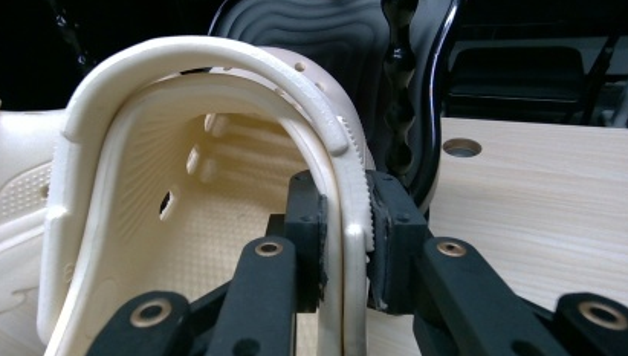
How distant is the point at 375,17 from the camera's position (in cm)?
31.9

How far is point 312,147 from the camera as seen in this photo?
94 mm

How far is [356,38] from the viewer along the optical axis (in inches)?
12.69

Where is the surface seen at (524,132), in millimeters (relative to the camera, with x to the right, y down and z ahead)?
(294, -64, 460)

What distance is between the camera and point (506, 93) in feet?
3.500

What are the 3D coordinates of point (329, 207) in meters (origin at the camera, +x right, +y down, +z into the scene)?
(0.004, 0.008, 0.089)

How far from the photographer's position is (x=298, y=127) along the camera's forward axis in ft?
0.314

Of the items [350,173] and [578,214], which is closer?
[350,173]

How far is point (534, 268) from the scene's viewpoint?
0.290 m

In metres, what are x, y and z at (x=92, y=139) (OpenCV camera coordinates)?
(-0.067, -0.012, 0.100)

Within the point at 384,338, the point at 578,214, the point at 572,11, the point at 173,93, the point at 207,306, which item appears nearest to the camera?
the point at 207,306

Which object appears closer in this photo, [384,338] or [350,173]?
[350,173]

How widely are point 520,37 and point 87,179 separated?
5.612 feet

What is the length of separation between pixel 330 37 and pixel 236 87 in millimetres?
260

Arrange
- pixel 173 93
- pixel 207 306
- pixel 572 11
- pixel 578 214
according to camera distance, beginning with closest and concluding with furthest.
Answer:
pixel 207 306 < pixel 173 93 < pixel 578 214 < pixel 572 11

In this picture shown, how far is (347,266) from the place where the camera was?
85 millimetres

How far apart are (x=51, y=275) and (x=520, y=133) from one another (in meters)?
0.522

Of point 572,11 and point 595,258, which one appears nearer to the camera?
point 595,258

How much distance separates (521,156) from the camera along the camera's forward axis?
0.418 meters

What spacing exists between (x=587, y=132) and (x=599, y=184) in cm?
11.7

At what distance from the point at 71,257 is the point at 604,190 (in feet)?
1.503

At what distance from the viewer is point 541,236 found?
12.44 inches

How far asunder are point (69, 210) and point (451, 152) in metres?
0.439
